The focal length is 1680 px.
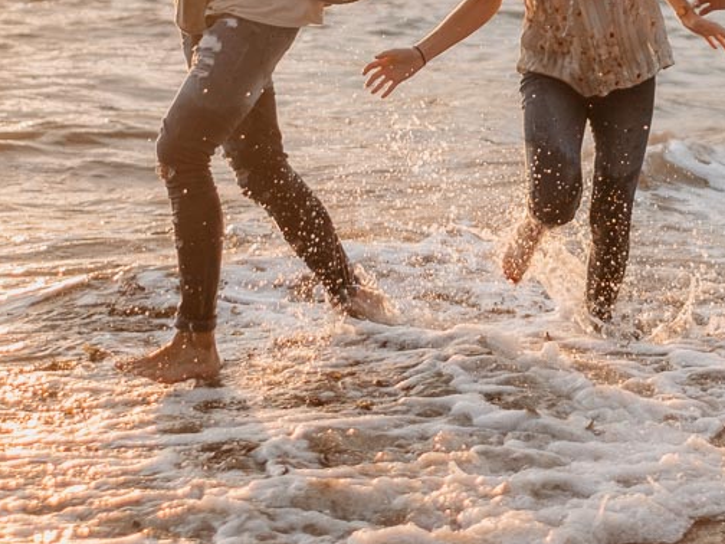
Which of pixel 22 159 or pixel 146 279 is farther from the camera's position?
pixel 22 159

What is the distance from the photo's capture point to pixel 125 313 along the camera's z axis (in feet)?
20.2

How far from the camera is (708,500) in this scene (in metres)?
3.99

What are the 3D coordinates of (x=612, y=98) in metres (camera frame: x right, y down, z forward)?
(0.83, -0.58, 5.54)

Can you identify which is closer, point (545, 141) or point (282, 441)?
point (282, 441)

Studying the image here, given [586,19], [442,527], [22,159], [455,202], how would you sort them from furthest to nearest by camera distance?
[22,159], [455,202], [586,19], [442,527]

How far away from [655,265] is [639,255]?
8.6 inches

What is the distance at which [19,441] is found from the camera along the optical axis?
4.61m

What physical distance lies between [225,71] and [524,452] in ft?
5.34

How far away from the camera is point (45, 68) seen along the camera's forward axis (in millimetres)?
14925

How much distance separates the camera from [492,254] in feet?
23.1

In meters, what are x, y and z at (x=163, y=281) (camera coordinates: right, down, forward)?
(-0.75, 0.03, 6.61)

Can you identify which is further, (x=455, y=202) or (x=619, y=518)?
(x=455, y=202)

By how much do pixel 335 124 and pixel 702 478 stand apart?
7089mm

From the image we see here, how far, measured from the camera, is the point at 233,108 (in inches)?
207

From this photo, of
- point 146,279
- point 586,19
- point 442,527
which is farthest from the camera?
point 146,279

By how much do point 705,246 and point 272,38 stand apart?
276 centimetres

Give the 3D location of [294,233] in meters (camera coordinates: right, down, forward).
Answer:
(-0.23, -0.13, 5.80)

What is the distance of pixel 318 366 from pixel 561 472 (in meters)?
1.35

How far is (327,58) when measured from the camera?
1501 cm

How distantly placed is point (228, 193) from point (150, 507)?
15.8 ft

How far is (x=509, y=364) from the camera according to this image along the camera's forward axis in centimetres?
520

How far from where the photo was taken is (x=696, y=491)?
13.3ft
